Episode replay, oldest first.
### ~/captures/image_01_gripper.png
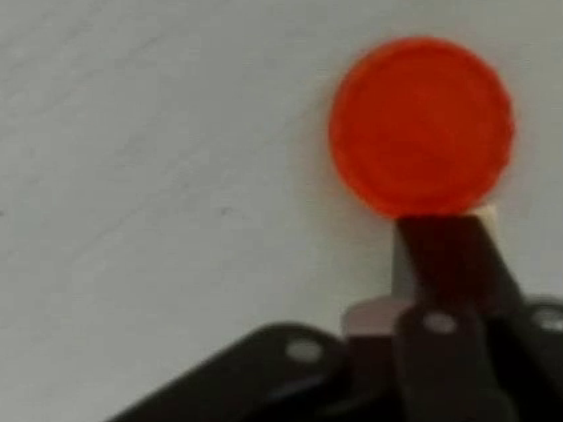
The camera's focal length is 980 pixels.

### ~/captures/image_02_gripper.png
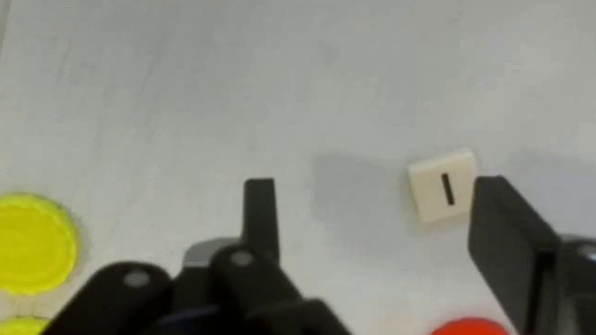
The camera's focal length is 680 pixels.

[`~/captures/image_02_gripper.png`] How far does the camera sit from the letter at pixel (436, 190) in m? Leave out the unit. 0.207
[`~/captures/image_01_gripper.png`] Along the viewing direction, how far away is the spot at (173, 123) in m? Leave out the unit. 0.169
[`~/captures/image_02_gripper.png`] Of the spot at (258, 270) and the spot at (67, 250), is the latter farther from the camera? yes
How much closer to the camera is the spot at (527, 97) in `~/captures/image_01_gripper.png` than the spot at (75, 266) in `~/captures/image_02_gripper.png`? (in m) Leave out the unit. 0.031
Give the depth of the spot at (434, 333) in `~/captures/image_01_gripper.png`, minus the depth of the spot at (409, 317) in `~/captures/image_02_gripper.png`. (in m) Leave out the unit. -0.104
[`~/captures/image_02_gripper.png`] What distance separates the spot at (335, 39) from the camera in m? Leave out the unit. 0.179
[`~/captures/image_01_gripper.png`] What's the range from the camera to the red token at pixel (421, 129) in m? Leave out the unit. 0.172
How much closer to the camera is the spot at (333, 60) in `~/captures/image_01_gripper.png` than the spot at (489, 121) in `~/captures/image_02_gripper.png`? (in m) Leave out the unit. 0.029
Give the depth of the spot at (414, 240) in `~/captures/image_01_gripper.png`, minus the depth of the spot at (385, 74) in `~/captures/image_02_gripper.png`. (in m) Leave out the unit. -0.027
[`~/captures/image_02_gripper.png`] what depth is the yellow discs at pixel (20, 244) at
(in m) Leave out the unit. 0.192
